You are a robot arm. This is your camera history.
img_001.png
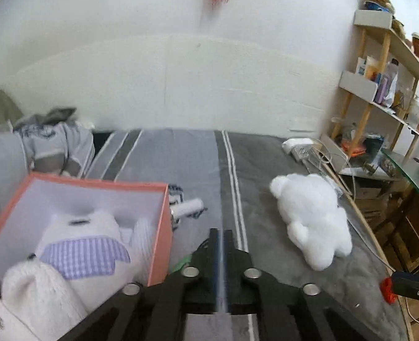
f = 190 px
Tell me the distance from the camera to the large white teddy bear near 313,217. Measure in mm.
315
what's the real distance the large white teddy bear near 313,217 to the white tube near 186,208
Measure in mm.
250
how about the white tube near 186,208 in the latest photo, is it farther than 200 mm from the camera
Yes
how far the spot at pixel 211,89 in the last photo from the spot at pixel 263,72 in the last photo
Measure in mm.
193
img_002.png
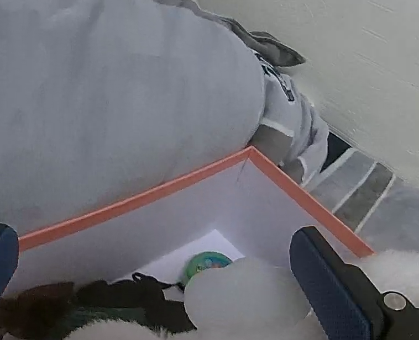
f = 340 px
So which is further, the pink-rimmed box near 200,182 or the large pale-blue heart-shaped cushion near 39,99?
pink-rimmed box
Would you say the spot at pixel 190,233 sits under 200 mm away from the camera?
No
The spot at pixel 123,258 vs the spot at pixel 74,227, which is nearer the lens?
spot at pixel 74,227
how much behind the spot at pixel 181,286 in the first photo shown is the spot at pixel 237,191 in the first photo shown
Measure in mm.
382
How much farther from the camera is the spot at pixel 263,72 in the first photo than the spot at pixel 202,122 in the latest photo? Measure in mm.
320
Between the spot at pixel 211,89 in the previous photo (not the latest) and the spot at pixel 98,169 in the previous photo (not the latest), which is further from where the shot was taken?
spot at pixel 211,89 in the previous photo (not the latest)
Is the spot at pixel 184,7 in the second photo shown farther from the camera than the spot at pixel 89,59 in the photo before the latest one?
No
